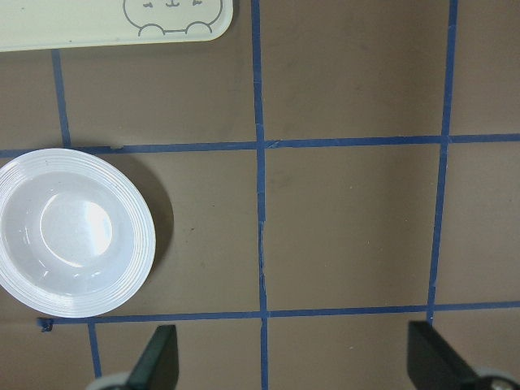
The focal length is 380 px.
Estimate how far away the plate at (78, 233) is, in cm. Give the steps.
True size ≈ 21.8 cm
Edges: (77, 151), (77, 317)
Size in the image = 317 - 151 = 166 px
Depth = focal length × true size / size in the image = 380 × 21.8 / 166 = 49.9 cm
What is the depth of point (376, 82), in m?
0.470
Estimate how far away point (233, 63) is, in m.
0.462
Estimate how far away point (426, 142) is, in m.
0.487
